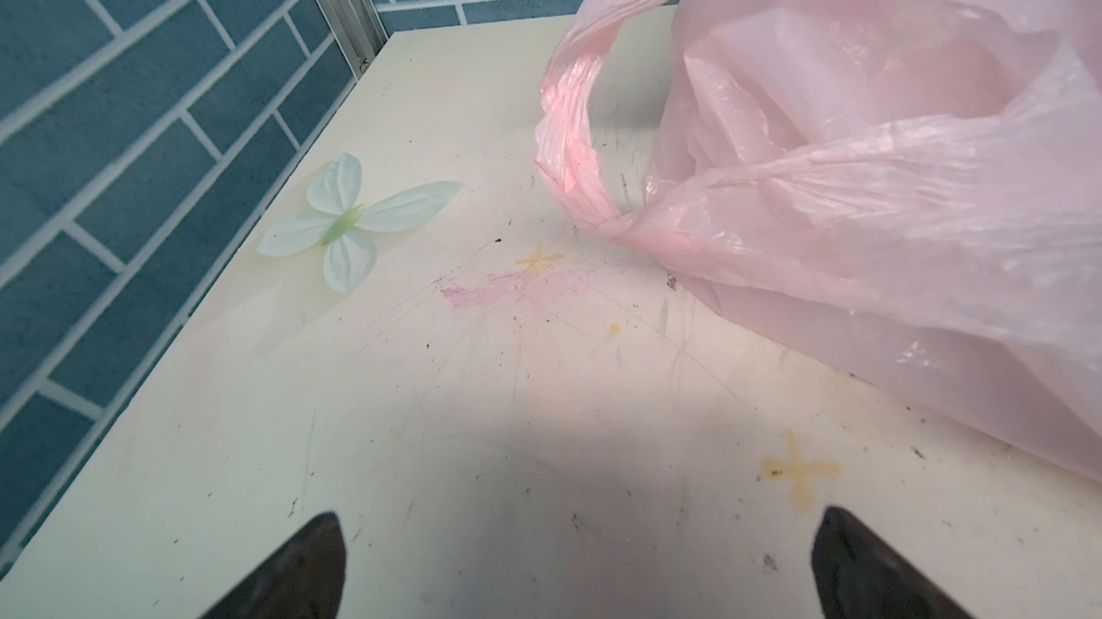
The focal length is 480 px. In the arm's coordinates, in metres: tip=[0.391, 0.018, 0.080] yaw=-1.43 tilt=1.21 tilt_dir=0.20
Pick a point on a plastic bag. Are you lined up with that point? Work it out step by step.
Plastic bag: pixel (947, 158)
Where the gripper would land if it went straight down: (606, 593)
Error right in the picture ≈ 0.077 m
Error up in the picture ≈ 0.047 m
Picture right, in the arm's axes = (cos(yaw), sin(yaw)) = (cos(-1.43), sin(-1.43)) = (0.140, -0.990)
Picture up, in the arm's axes = (-sin(yaw), cos(yaw)) = (0.990, 0.140)
Move = error right × picture right + error up × picture up = 0.077 × (0.140, -0.990) + 0.047 × (0.990, 0.140) = (0.057, -0.070) m
Target = tip + move = (0.391, 0.018) + (0.057, -0.070) = (0.448, -0.052) m
Distance to move = √(0.057² + (-0.070)²) = 0.090 m
Lined up (within 0.02 m)? 0.090 ≥ 0.02, so no
